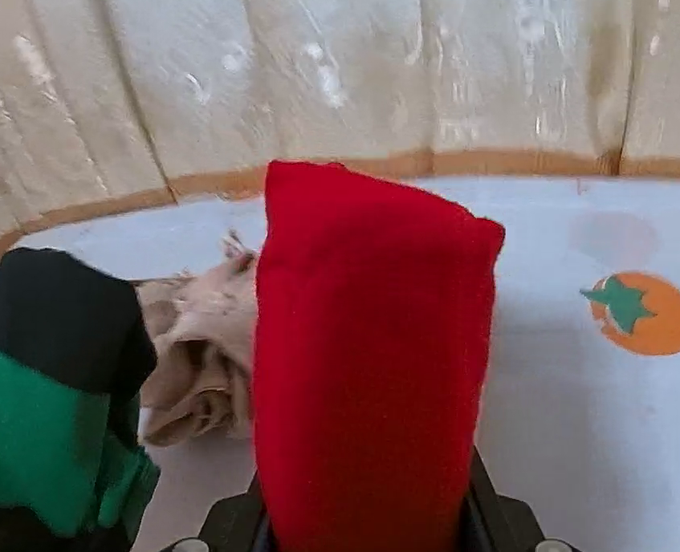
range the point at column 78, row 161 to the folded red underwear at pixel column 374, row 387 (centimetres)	63.1
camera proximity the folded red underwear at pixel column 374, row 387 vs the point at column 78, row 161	folded red underwear at pixel column 374, row 387
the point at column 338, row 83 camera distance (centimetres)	45.6
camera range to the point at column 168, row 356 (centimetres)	24.8
